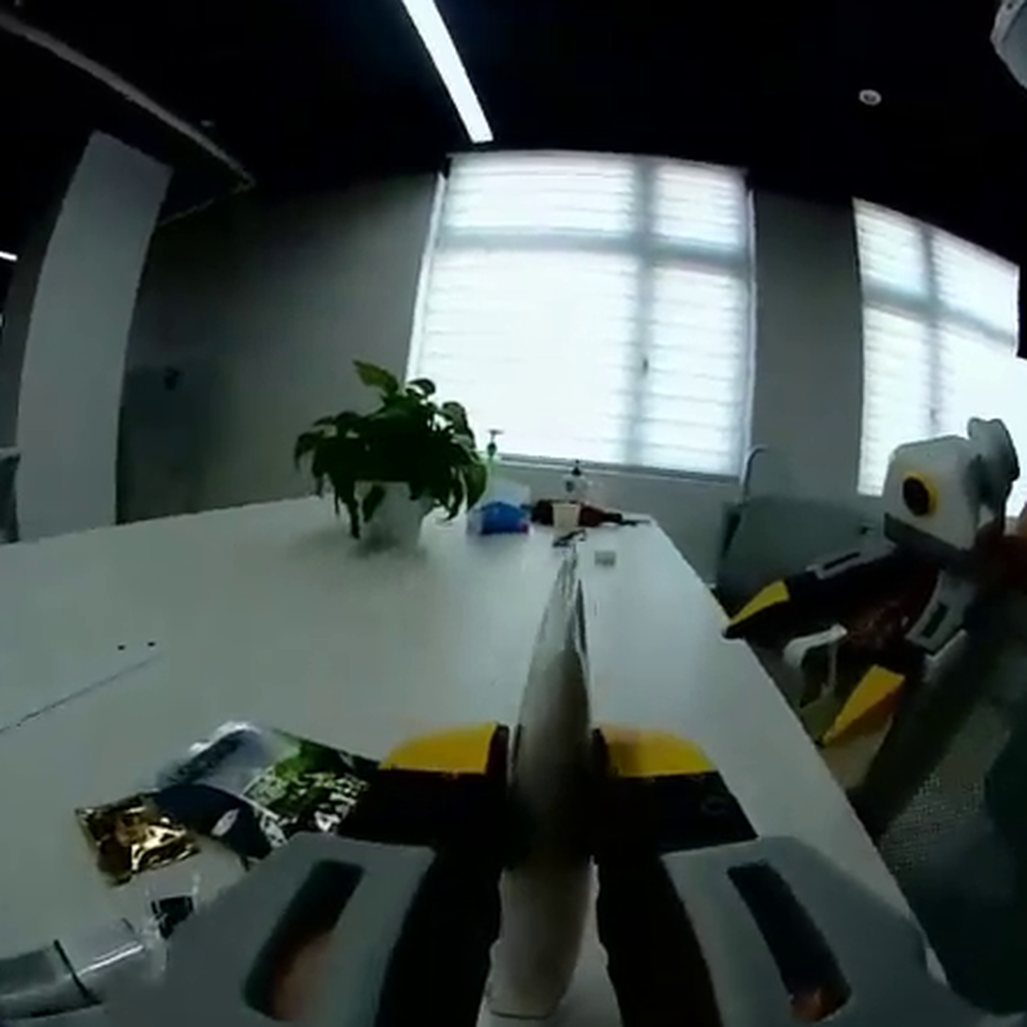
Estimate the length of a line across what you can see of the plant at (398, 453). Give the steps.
Physical size ≈ 27.7 cm
Opposite edges: (350, 517), (436, 405)
Apparent size = √((436 − 350)² + (517 − 405)²) = 141 px
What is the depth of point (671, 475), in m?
2.359
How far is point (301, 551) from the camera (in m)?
0.798
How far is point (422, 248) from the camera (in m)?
2.431
